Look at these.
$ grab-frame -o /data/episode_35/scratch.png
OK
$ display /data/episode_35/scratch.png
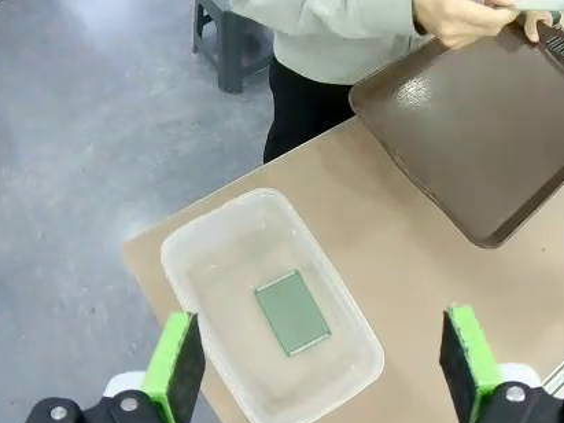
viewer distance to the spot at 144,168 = 179 cm
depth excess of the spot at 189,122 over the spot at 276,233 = 105 cm
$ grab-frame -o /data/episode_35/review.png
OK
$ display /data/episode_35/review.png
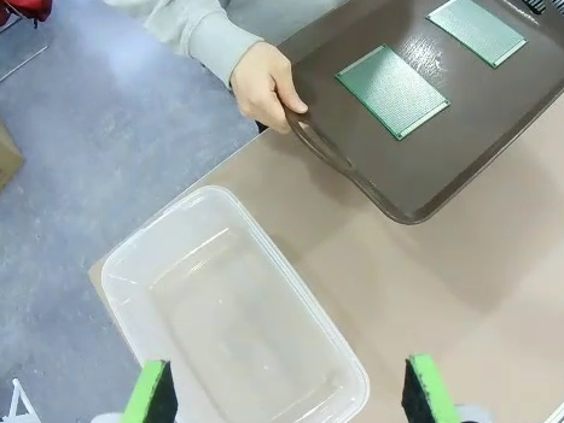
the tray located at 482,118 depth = 45 cm
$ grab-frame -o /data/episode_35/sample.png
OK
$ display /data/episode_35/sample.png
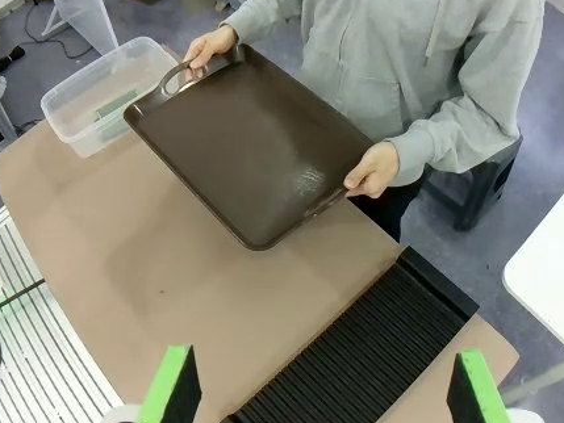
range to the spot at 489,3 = 62 cm
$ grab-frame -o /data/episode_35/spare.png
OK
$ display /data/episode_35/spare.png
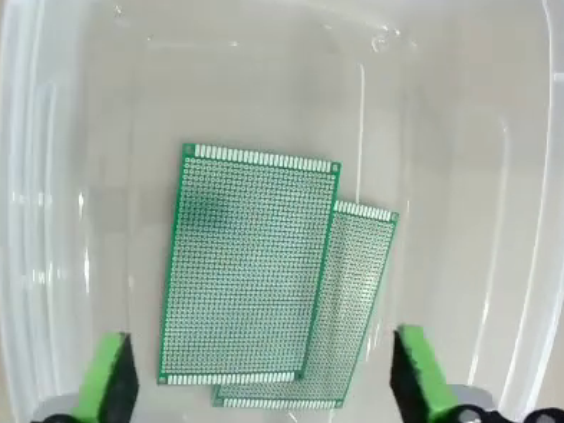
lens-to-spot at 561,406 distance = 42 cm
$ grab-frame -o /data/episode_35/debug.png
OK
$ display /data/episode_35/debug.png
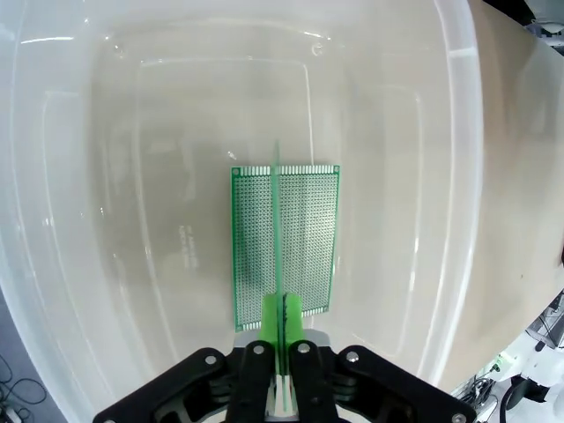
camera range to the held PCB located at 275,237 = 21 cm
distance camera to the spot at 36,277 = 16 cm
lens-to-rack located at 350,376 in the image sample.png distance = 78 cm
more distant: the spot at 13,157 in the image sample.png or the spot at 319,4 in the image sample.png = the spot at 13,157 in the image sample.png
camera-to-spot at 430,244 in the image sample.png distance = 190 cm
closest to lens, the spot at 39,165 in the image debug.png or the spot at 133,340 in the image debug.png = the spot at 39,165 in the image debug.png
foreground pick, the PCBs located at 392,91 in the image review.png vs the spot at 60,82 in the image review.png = the PCBs located at 392,91 in the image review.png
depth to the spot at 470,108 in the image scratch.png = 72 cm
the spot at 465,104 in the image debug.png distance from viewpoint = 14 cm
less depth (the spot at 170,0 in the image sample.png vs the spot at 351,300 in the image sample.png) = the spot at 351,300 in the image sample.png
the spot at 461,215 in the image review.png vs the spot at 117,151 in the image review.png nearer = the spot at 461,215 in the image review.png
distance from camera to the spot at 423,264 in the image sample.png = 87 cm
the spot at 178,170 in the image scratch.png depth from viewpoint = 180 cm
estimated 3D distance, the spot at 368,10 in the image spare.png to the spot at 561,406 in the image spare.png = 41 cm
